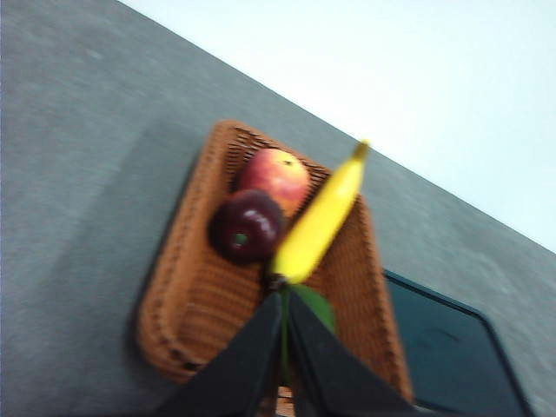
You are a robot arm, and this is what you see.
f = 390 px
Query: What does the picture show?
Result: A brown tray holding a yellow banana-like object, a dark maroon fruit, a red and yellow fruit and something green sits on a grey surface, with a dark gripper at the bottom edge.
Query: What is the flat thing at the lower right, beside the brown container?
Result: A dark, rectangular tray-like object
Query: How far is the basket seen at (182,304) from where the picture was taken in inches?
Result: Somewhere near 11.1 inches.
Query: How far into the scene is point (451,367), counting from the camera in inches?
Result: Depth: 16.9 inches.
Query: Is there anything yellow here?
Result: Yes, there is.
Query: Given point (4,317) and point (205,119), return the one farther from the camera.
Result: Point (205,119), it's more distant.
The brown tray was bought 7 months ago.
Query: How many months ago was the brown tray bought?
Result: It was bought 7 months ago.
